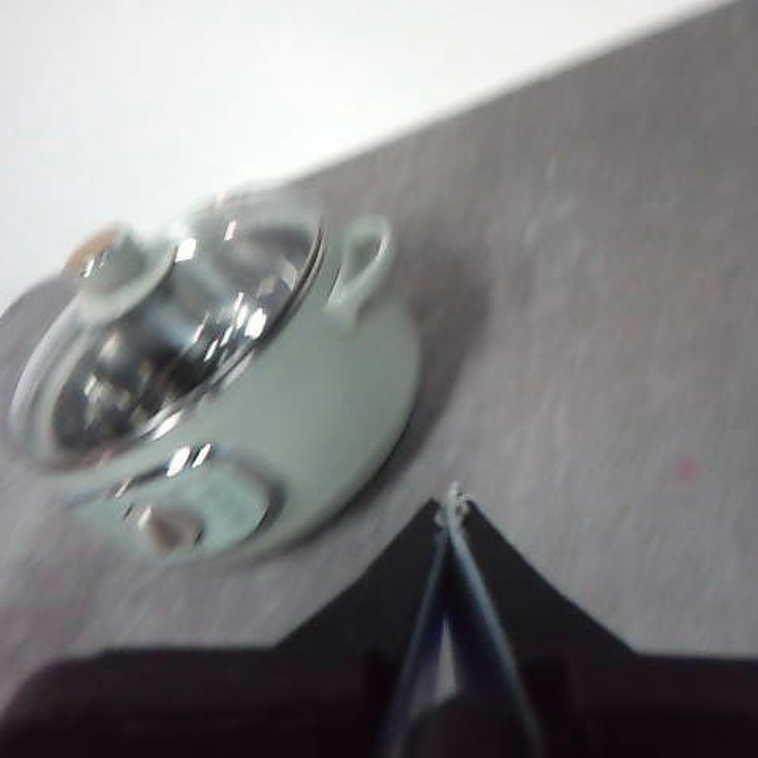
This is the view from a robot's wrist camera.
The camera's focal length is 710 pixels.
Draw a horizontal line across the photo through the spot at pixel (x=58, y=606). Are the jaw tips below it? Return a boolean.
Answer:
False.
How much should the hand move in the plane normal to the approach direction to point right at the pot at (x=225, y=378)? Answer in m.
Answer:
The alignment correction needed for the pot at (x=225, y=378) in the gripper's frame is 0.117 m to the left and 0.059 m down.
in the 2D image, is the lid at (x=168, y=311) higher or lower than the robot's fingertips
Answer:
In the 2D image, the lid at (x=168, y=311) appears higher than the robot's fingertips.
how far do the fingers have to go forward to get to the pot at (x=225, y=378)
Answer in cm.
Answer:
About 22.2 cm along the axis.
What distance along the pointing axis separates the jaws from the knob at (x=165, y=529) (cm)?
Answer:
Estimated 21.4 cm.
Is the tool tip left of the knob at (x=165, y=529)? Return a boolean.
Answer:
false
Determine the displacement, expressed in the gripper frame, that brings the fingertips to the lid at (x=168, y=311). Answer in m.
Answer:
The TCP reaches the lid at (x=168, y=311) after a tool-frame translation of 0.178 m to the left, 0.051 m down and 0.314 m forward.
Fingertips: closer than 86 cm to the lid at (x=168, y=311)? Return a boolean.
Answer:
true
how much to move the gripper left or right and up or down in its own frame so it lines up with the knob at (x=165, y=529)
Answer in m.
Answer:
The gripper should go 0.156 m to the left and 0.144 m down.
